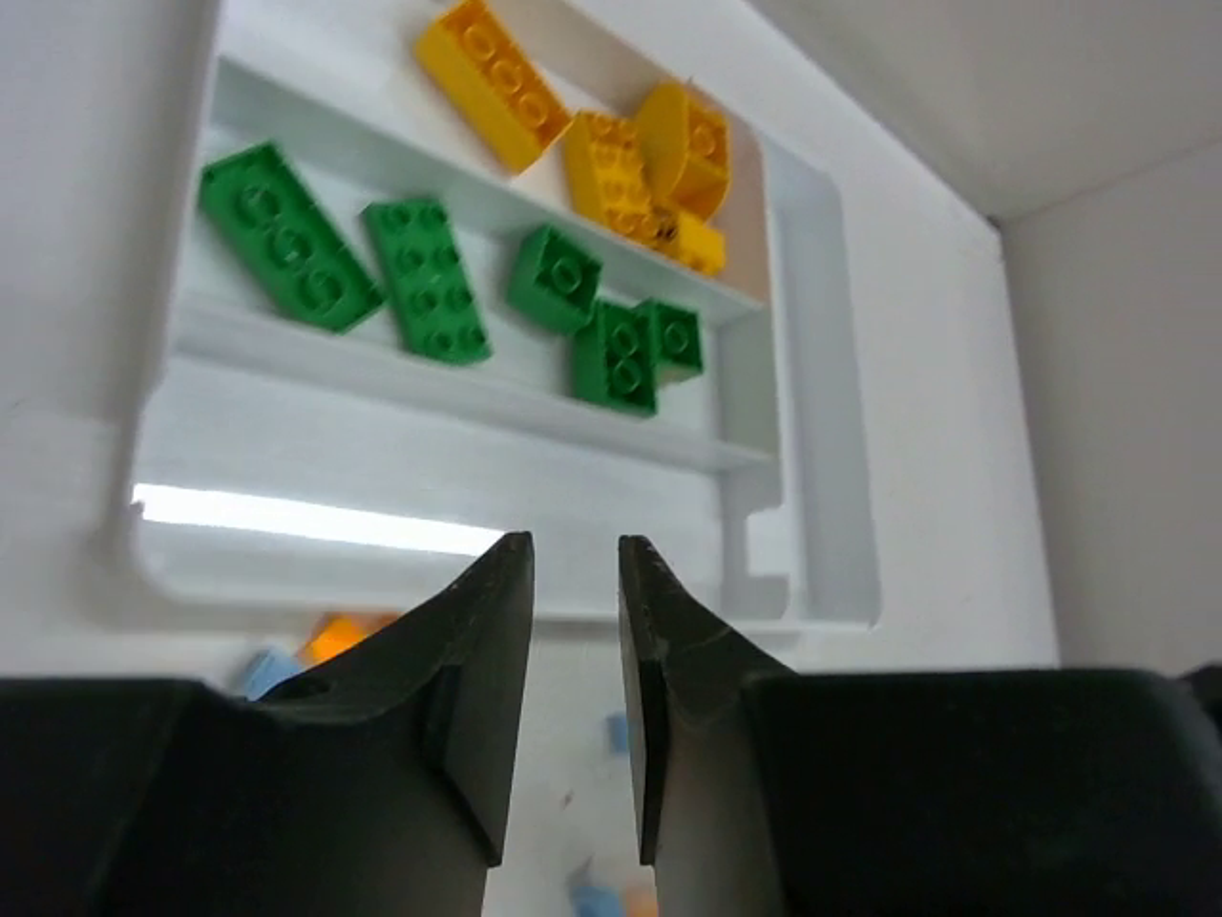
If this photo were flipped top-to-bottom, would the green brick @ (260, 209) be to the left or right of the studded yellow lego @ (604, 163)? Left
If you cut out the green brick @ (260, 209) and the studded yellow lego @ (604, 163) and pasted them in a row reversing their left-to-right order, which would be leftmost, the studded yellow lego @ (604, 163) or the green brick @ (260, 209)? The studded yellow lego
